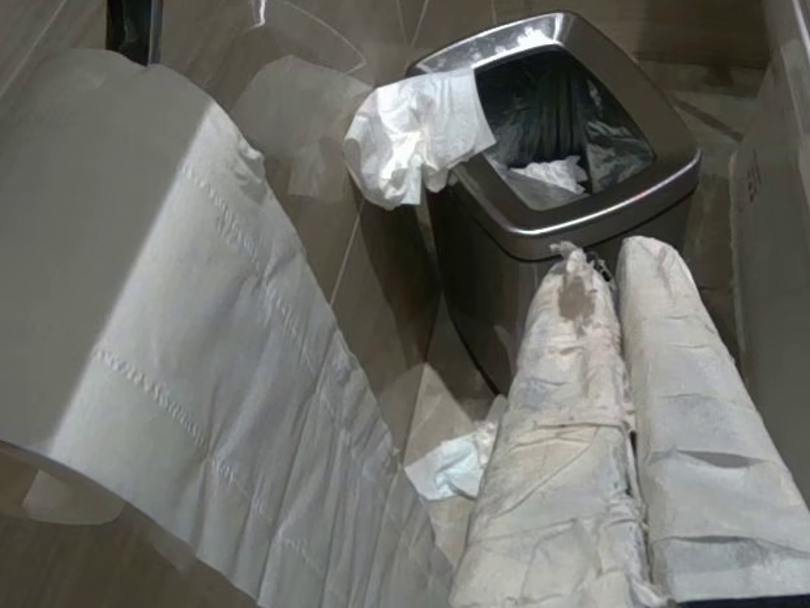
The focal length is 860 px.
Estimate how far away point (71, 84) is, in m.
0.22
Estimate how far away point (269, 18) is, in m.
0.47
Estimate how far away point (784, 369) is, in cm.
75.9
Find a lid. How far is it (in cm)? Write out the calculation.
Position in the image: (578, 108)
Edge pixels: (454, 169), (660, 92)
Span in pixels = sqrt((660 - 454)^2 + (169 - 92)^2) = 220 px
Actual span: about 18.4 cm
Distance = focal length * actual span / span in pixels = 860 * 18.4 / 220 = 71.9 cm
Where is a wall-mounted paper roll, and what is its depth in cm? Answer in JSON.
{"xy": [103, 337], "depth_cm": 18.9}
